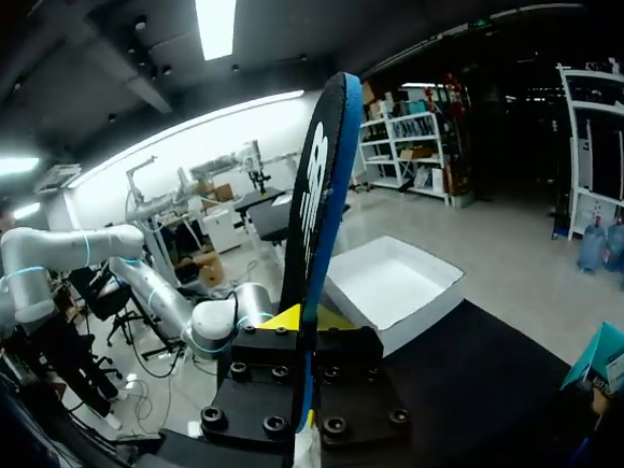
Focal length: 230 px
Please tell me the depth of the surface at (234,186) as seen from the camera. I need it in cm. ~413.0 cm
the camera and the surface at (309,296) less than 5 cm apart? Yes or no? no
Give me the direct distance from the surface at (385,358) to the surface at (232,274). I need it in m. ~2.720 m
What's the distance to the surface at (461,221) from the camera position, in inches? ~96.8 in
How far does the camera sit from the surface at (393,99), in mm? ~3550 mm
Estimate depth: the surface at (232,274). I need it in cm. ~287.1 cm
